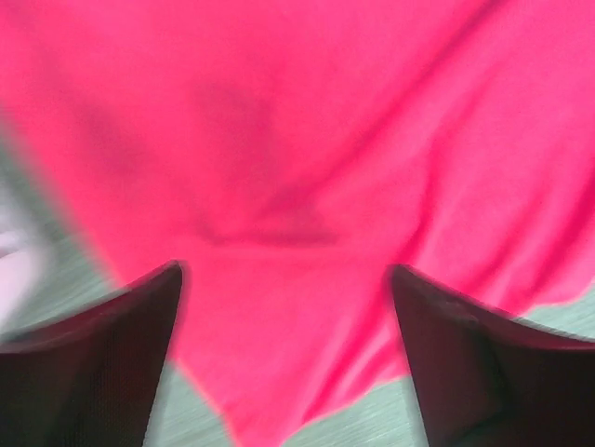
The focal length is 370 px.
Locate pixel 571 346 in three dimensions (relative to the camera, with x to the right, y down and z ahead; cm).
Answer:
(4.8, 2.1, 6.4)

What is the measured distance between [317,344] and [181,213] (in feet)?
0.353

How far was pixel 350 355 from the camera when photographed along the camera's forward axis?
0.215 metres

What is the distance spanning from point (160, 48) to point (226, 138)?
2.03 inches

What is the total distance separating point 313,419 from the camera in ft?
0.756

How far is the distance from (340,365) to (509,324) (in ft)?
0.482

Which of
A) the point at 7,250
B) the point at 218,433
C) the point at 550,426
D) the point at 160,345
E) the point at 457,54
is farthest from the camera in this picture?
the point at 218,433

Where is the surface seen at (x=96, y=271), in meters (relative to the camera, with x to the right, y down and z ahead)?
(-0.117, 0.026, 0.209)

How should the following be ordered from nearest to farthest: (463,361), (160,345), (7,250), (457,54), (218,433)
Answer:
(463,361), (160,345), (457,54), (7,250), (218,433)

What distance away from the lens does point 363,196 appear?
7.45 inches

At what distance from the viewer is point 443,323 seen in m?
0.096

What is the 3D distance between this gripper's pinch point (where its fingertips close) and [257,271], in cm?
5.8

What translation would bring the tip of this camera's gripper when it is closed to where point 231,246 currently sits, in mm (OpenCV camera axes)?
(-33, -7, 51)

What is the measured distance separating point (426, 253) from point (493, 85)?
0.089 meters

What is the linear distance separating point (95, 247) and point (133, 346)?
0.131m

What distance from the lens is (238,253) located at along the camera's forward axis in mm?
202

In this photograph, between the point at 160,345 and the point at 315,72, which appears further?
the point at 315,72

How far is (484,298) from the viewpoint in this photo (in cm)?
20.1

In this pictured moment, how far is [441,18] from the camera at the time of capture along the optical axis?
165mm

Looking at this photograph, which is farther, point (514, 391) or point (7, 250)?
point (7, 250)

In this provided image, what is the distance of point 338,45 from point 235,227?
0.342 ft

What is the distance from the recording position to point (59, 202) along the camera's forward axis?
198 millimetres

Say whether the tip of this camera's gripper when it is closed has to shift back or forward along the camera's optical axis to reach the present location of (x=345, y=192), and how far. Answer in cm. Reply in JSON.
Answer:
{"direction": "forward", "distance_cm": 4.0}

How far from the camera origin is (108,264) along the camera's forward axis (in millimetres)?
208

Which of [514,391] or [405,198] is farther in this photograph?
[405,198]

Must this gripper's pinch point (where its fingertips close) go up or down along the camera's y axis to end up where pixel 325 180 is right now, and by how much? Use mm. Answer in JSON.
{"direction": "up", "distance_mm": 41}

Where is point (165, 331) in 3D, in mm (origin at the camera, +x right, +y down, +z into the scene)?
(-45, 35, 122)
